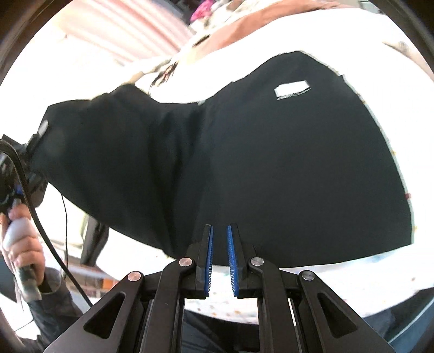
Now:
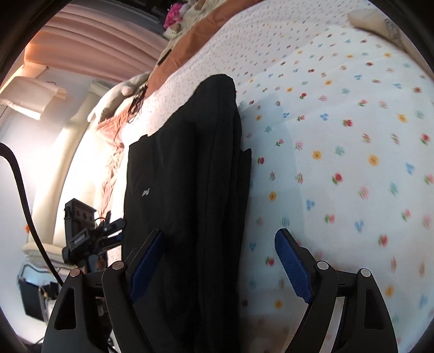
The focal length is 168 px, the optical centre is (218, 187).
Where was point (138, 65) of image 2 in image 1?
[156, 49]
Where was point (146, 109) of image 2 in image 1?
[177, 79]
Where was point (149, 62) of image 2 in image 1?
[169, 49]
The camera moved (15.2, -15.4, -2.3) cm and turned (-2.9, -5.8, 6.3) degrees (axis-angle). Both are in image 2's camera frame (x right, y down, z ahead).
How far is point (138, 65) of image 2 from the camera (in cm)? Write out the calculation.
Same point in image 1: (156, 49)
Lens distortion: too large to triangulate
Depth ≈ 115.9 cm
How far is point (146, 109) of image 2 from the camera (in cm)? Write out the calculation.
Same point in image 1: (177, 79)
Lens distortion: too large to triangulate
Depth ≈ 66.4 cm
